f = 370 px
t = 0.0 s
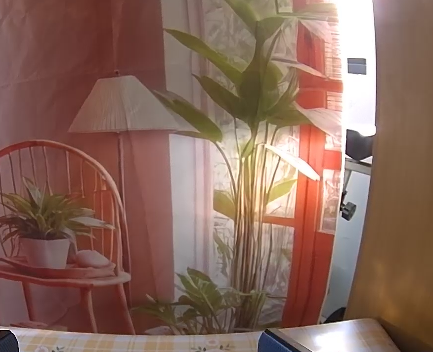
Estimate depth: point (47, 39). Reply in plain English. Roughly 711 millimeters.
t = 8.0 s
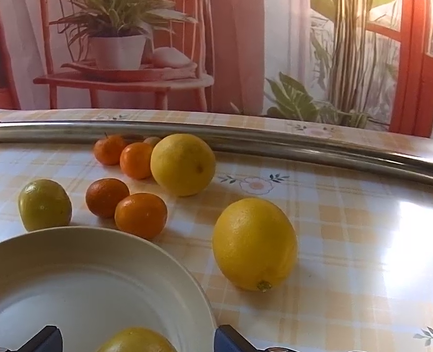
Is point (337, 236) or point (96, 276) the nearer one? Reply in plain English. Pretty sure it's point (96, 276).
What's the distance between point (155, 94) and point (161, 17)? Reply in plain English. About 182 millimeters.
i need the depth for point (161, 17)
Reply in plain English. It's 736 millimeters away.
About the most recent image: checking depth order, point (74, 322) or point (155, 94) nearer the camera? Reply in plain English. Point (74, 322), I think.
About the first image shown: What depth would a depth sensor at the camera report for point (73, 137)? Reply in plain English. Approximately 768 millimeters.
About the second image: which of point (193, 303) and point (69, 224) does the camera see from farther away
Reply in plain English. Farther: point (69, 224)
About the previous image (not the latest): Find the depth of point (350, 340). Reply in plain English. I'd say 581 millimeters.
